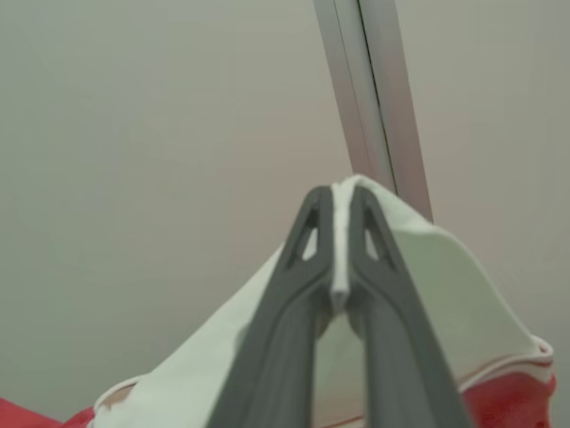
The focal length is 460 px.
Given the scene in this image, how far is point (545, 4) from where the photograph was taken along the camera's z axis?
0.336 meters

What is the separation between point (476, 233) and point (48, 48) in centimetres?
50.8

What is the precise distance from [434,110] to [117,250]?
0.429 meters

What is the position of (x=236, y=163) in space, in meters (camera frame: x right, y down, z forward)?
(-0.051, -0.055, 0.499)

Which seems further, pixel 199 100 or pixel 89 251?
pixel 89 251

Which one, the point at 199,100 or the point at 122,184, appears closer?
the point at 199,100

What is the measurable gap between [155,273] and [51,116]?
0.736 ft

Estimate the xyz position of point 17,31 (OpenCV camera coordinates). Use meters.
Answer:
(-0.304, -0.209, 0.543)

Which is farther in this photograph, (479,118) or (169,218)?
(169,218)

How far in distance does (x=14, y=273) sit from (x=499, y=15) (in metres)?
0.715

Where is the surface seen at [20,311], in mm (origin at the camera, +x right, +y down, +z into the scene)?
(-393, 144, 748)

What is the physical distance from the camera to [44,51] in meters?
0.538

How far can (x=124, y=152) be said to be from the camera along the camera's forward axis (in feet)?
1.807

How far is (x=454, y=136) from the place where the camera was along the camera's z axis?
0.406m

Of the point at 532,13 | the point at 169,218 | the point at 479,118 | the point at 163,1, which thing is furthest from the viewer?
the point at 169,218

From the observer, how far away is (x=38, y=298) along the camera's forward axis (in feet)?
2.350

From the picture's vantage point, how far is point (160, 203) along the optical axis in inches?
22.05

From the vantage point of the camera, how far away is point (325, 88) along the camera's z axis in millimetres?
432

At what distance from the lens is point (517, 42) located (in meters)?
0.355

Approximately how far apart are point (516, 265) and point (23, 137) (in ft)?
1.950

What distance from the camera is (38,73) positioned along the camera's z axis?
553 mm

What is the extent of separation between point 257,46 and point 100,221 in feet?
1.020

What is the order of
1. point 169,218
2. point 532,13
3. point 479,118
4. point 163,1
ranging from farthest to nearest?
point 169,218 → point 163,1 → point 479,118 → point 532,13
